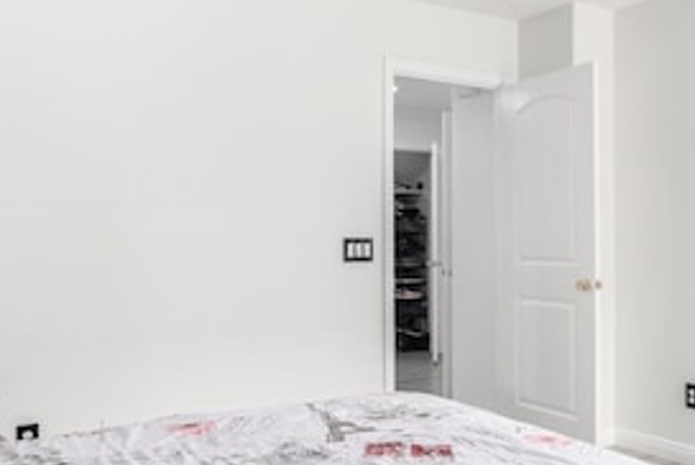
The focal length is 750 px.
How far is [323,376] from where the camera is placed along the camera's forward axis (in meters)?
3.58

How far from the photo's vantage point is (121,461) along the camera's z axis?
175cm

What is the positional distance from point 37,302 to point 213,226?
76 cm

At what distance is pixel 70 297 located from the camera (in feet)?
10.0

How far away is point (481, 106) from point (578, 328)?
160cm

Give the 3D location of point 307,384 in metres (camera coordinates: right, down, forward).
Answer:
(-0.17, 0.71, 3.54)

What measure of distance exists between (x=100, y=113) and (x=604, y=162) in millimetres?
2605

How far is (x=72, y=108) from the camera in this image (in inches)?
121

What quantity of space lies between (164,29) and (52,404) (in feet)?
5.25

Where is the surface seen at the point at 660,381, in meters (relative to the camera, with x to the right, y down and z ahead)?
(1.66, 0.79, 3.86)

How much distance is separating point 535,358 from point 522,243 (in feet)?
2.04

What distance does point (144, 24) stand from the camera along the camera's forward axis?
3226 millimetres

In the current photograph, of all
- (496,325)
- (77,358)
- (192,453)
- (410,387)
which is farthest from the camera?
(410,387)

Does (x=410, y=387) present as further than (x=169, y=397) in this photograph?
Yes

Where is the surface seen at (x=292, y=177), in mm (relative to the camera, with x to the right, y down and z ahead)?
(-245, -257, 3525)

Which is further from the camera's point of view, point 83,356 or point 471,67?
point 471,67

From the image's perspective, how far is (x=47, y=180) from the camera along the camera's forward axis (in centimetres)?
303

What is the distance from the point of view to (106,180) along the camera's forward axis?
10.3ft

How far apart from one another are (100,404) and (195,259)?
694mm

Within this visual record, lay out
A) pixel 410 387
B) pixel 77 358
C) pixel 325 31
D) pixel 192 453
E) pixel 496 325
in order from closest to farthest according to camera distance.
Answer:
1. pixel 192 453
2. pixel 77 358
3. pixel 325 31
4. pixel 496 325
5. pixel 410 387

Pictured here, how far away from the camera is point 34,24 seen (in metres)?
3.02

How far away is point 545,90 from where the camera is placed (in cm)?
385

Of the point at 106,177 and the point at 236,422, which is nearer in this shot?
the point at 236,422
